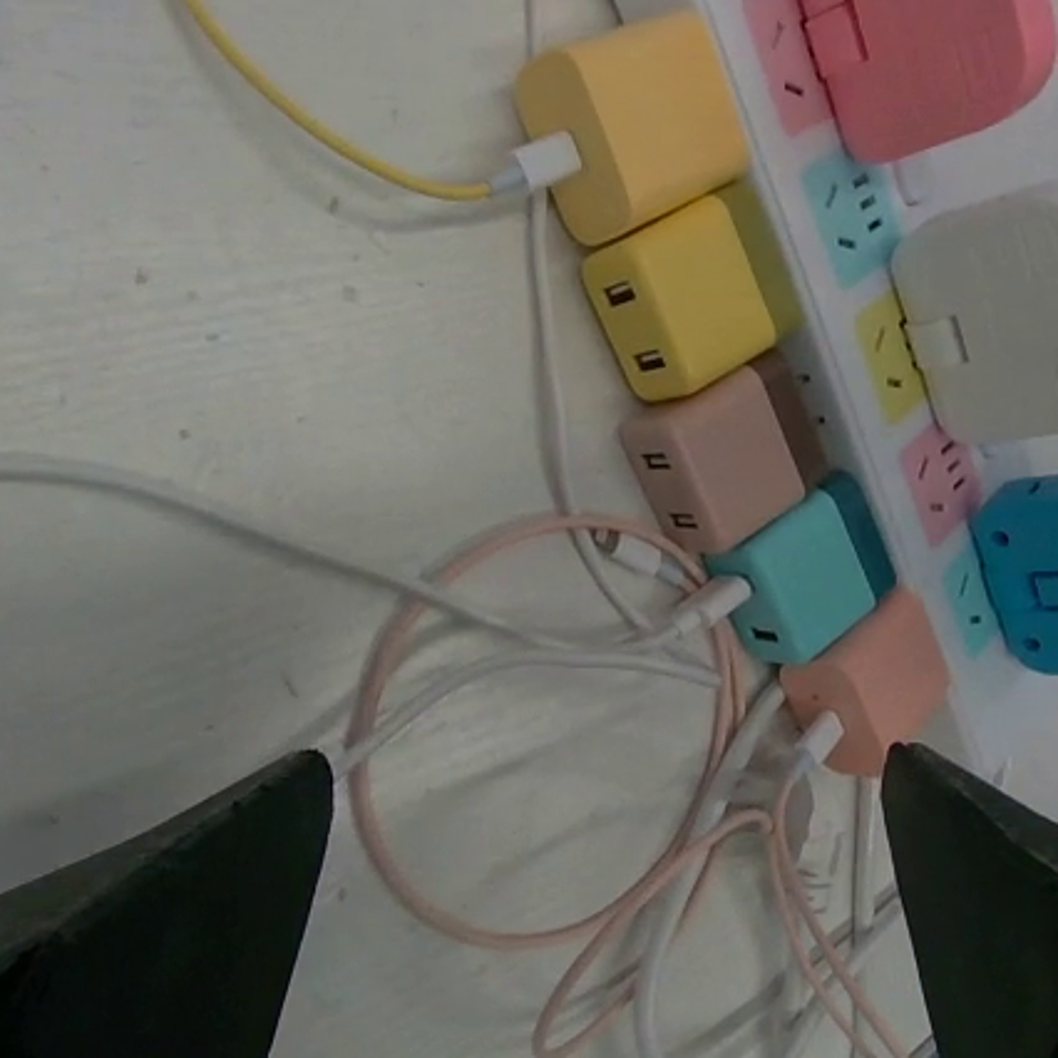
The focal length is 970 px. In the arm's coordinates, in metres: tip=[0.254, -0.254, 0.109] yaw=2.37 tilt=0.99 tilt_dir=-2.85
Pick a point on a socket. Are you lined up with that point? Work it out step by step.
Socket: pixel (853, 199)
Where the gripper would land if it went straight down: (397, 706)
Gap right in the image: about 0.121 m
Gap up in the image: about 0.133 m
Image right, in the arm's axes = (cos(yaw), sin(yaw)) = (cos(2.37), sin(2.37)) = (-0.717, 0.697)
Image up, in the arm's axes = (-sin(yaw), cos(yaw)) = (-0.697, -0.717)
Move = gap right * image right + gap up * image up = 0.121 * (-0.717, 0.697) + 0.133 * (-0.697, -0.717) = (-0.179, -0.011) m
Target = tip + move = (0.254, -0.254) + (-0.179, -0.011) = (0.075, -0.265) m
Length of the move = sqrt((-0.179)^2 + (-0.011)^2) = 0.179 m
Lined up (within 0.02 m)? 0.179 >= 0.02, so no
